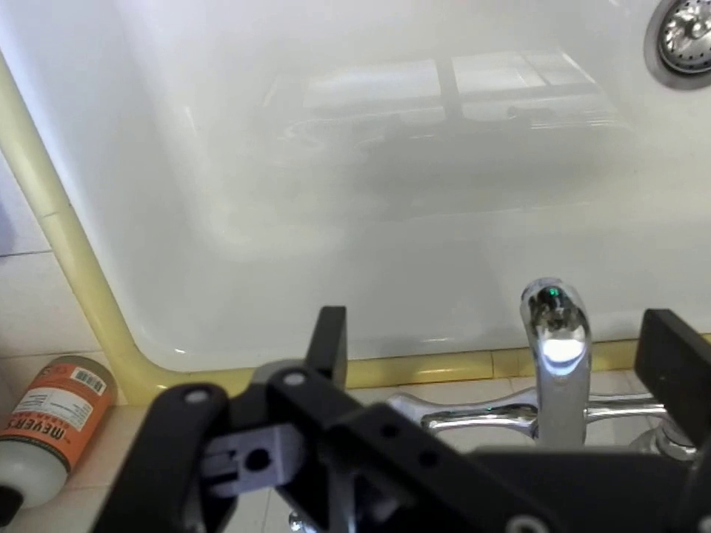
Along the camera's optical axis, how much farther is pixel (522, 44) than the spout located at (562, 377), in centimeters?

27.2 cm

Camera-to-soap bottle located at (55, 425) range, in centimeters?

46.1 cm

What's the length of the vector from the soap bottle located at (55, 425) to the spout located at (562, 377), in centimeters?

40.9 cm

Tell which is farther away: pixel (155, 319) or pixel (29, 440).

pixel (155, 319)

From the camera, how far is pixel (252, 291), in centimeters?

59.7 cm

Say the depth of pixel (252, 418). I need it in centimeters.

11.2 cm

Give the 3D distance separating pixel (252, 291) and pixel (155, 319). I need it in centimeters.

10.3 cm

